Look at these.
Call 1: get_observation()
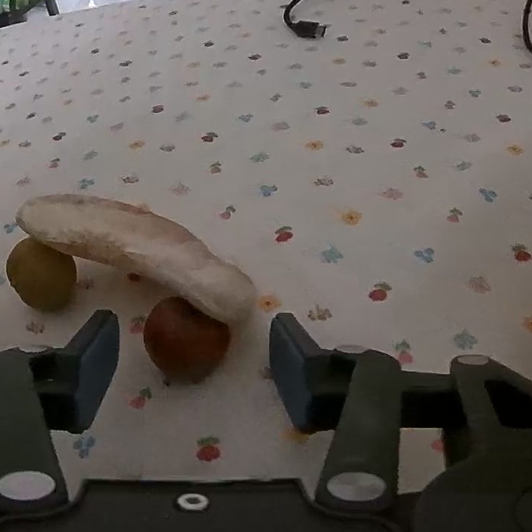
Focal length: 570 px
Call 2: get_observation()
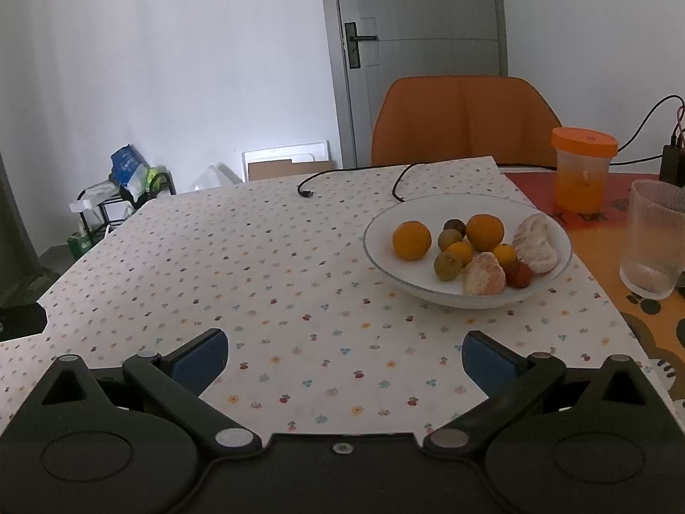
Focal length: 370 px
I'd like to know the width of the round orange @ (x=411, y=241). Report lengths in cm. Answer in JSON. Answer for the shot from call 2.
{"answer_cm": 4.0}

